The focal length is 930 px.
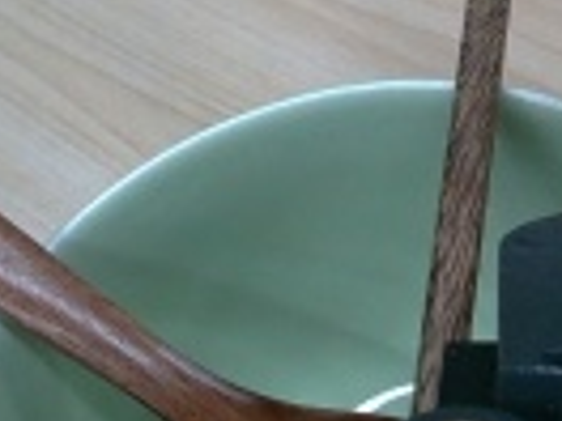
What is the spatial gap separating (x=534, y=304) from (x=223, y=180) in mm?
80

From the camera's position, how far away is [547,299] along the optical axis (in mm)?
83

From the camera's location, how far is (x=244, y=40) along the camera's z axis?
0.259m

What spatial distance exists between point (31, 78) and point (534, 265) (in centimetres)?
20.3

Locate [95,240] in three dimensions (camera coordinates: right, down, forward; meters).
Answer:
(-0.026, 0.005, 0.150)

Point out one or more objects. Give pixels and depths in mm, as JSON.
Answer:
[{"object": "bowl", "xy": [202, 257], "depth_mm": 161}]

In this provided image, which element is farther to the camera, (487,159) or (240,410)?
(240,410)

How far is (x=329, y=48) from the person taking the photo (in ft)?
0.819

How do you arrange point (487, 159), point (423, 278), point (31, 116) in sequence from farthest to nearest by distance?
point (31, 116) > point (423, 278) > point (487, 159)

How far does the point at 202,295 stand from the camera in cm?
16.4

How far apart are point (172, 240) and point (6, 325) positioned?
2.7cm

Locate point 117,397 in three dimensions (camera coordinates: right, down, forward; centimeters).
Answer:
(-2.5, 3.0, 15.9)

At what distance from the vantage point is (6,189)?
25.0 centimetres

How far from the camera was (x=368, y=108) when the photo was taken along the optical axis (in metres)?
0.151

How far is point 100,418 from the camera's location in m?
0.157

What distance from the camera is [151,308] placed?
0.521 ft

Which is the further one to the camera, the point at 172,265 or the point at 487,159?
the point at 172,265
